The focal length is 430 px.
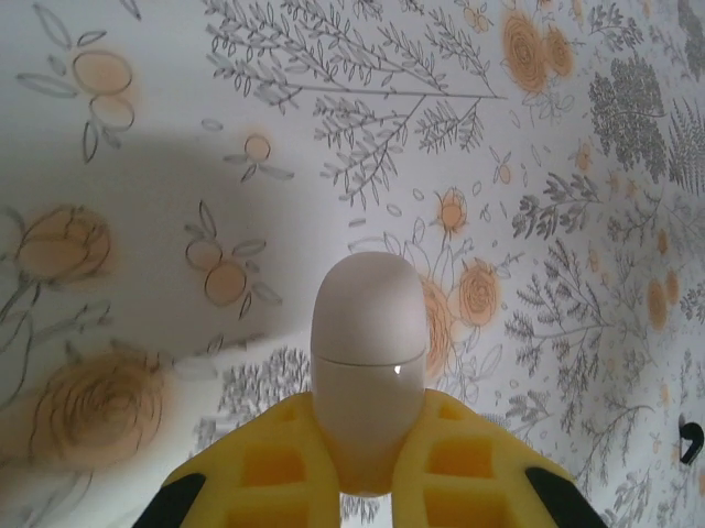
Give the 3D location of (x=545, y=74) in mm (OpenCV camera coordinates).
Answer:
(111, -111, 248)

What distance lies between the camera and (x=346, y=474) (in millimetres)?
74

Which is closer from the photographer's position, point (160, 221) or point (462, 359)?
point (160, 221)

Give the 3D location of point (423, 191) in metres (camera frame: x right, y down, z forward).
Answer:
(0.027, -0.030, 0.175)

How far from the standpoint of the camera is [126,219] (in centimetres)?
10.7

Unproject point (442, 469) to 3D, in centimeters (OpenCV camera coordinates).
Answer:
(1.4, 3.4, 7.1)

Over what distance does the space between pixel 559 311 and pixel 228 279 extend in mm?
186

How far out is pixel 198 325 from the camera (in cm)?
11.6

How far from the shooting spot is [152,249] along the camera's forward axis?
0.110 metres

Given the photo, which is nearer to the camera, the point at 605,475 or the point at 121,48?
the point at 121,48

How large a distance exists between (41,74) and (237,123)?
0.156 feet

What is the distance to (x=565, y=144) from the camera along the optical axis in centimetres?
25.6

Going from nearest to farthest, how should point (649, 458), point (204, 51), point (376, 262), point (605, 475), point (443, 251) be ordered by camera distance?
1. point (376, 262)
2. point (204, 51)
3. point (443, 251)
4. point (605, 475)
5. point (649, 458)

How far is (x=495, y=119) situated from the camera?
212 mm

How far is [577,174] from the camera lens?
262 millimetres

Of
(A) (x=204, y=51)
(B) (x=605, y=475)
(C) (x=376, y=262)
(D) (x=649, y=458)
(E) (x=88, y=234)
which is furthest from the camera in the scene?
(D) (x=649, y=458)

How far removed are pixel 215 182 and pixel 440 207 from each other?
95 mm

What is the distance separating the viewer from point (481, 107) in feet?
0.675

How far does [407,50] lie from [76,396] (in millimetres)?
166

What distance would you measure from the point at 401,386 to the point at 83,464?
78 mm

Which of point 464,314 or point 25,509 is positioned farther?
point 464,314

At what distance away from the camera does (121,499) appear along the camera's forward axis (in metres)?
0.101

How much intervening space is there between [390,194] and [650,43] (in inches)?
14.17
